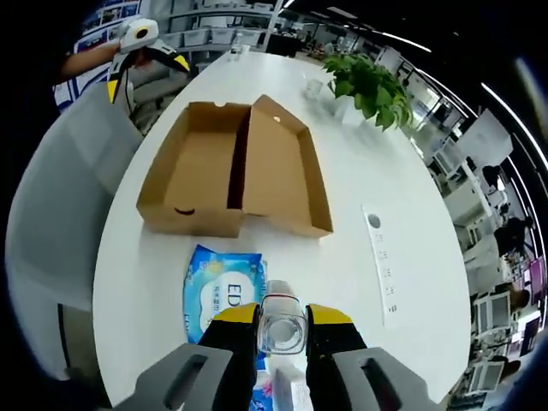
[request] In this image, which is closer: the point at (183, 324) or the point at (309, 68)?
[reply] It looks like the point at (183, 324) is nearer.
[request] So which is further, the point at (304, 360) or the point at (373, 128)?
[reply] Farther: the point at (373, 128)
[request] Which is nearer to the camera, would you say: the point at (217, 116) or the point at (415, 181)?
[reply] The point at (217, 116), it seems.
